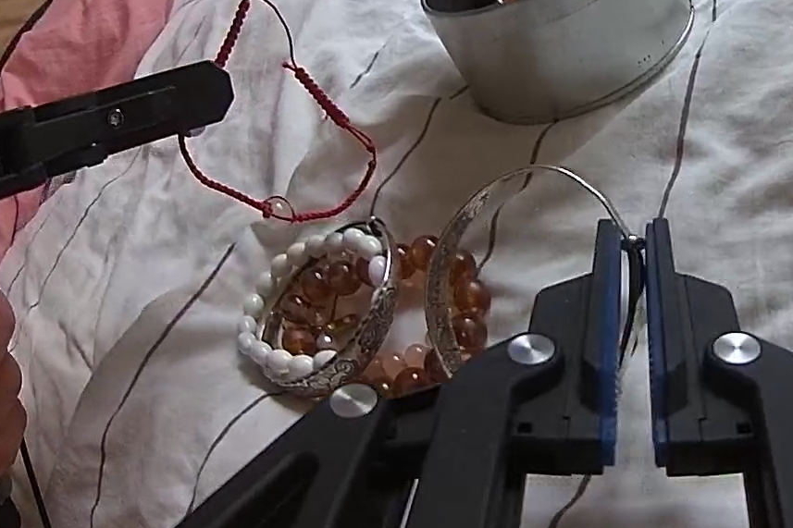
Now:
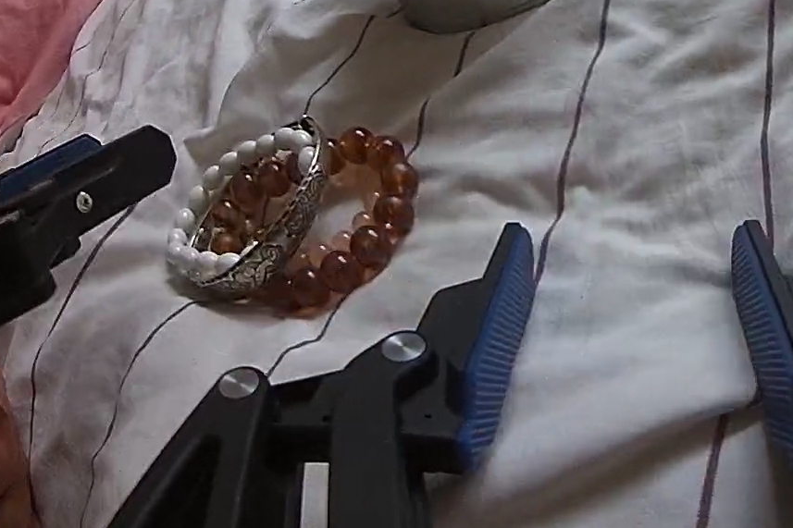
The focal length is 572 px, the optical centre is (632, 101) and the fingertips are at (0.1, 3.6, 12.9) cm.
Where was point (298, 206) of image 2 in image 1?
[371, 322]
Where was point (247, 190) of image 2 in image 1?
[316, 288]
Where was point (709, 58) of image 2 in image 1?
[788, 188]
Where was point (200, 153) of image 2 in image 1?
[267, 239]
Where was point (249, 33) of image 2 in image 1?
[312, 106]
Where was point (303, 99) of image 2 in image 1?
[369, 189]
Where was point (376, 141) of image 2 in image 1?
[446, 251]
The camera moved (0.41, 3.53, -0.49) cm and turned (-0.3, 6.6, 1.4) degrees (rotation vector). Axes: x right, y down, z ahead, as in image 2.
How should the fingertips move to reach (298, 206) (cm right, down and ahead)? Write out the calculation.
Match in image 1: (371, 322)
Lens distortion: too large to triangulate
Estimated depth ≈ 13.8 cm
Right of the camera ≈ -9.3 cm
Down from the camera ≈ 2.9 cm
Offset = (right, down, depth) - fingertips = (-9.3, 2.9, 13.8) - (0.1, 3.6, 12.9) = (-9.4, -0.7, 0.9) cm
Is that point where the fingertips would close? no
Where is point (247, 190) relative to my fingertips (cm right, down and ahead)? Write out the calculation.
Match in image 1: (316, 288)
Lens distortion: too large to triangulate
Estimated depth ≈ 15.4 cm
Right of the camera ≈ -12.6 cm
Down from the camera ≈ 2.9 cm
Offset = (right, down, depth) - fingertips = (-12.6, 2.9, 15.4) - (0.1, 3.6, 12.9) = (-12.7, -0.7, 2.5) cm
Is that point where the fingertips would close? no
